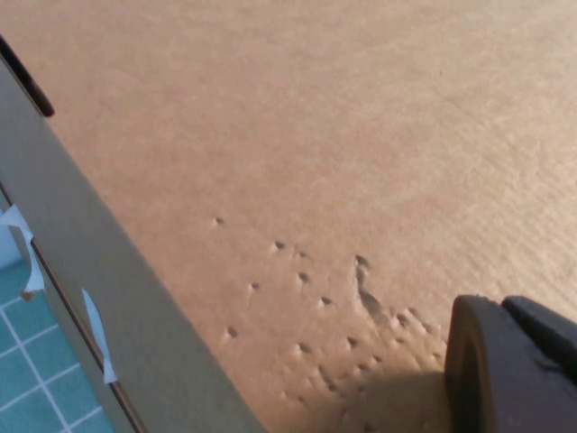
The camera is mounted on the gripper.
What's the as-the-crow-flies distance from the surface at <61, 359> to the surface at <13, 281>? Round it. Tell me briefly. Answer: That's roughly 9 centimeters.
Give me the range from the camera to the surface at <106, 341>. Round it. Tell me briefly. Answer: 26 centimeters, roughly.
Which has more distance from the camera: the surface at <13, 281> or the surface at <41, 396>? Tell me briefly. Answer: The surface at <13, 281> is further.
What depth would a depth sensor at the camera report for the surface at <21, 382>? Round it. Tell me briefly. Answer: 43 centimeters or so.
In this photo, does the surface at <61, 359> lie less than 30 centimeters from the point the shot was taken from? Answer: nope
